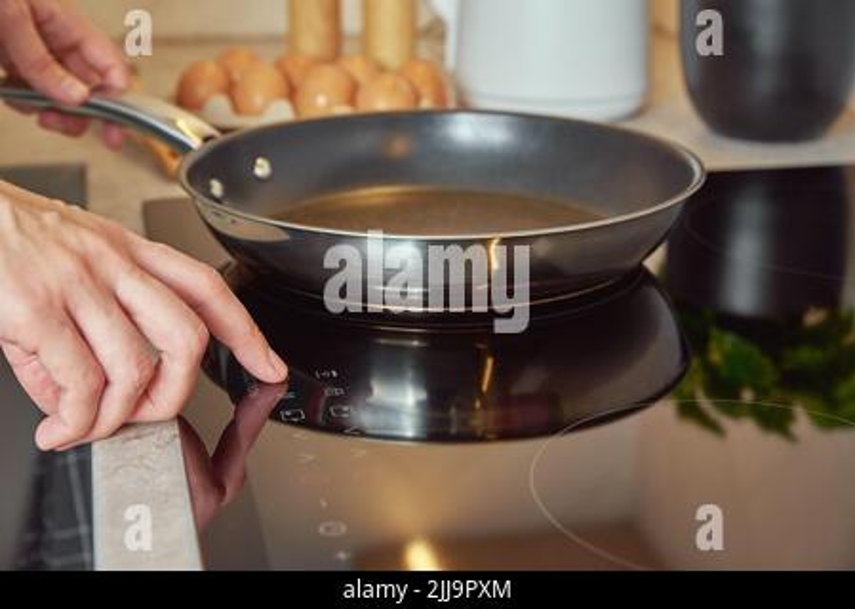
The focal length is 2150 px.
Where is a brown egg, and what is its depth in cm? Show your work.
Pixel: (387, 94)
Edges: (357, 98), (416, 92)
Span in the image = sqrt((416 - 357)^2 + (98 - 92)^2) = 59 px
True span: about 4.1 cm
Depth = focal length * true span / span in the image = 2150 * 4.1 / 59 = 149.4 cm
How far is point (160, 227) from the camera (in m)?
1.315
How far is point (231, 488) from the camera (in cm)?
97.6
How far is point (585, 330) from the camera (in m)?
1.157
